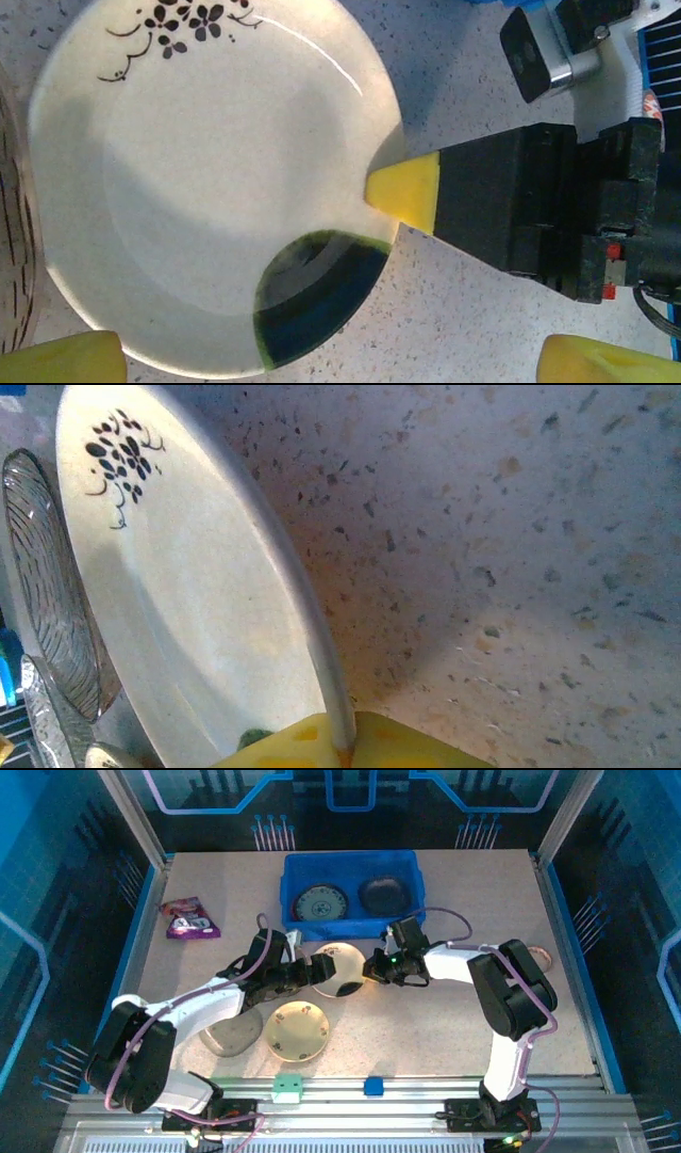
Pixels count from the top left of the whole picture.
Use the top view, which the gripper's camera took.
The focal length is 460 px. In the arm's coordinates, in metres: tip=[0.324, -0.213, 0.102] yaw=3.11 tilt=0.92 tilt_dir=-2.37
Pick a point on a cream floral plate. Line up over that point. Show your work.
Cream floral plate: pixel (206, 144)
Spot straight below the gripper: (167, 316)
Gap right in the image ≈ 0.013 m
Gap up in the image ≈ 0.061 m
Image right, in the arm's axes = (cos(yaw), sin(yaw)) = (cos(3.11), sin(3.11)) = (-1.000, 0.032)
Image up, in the arm's axes = (-sin(yaw), cos(yaw)) = (-0.032, -1.000)
Move = gap right · image right + gap up · image up = 0.013 · (-1.000, 0.032) + 0.061 · (-0.032, -1.000) = (-0.015, -0.061) m
Target = tip + move = (0.324, -0.213) + (-0.015, -0.061) = (0.309, -0.274) m
Length of the move = √((-0.015)² + (-0.061)²) = 0.063 m
Lined up before moving (within 0.02 m)? 0.063 ≥ 0.02, so no
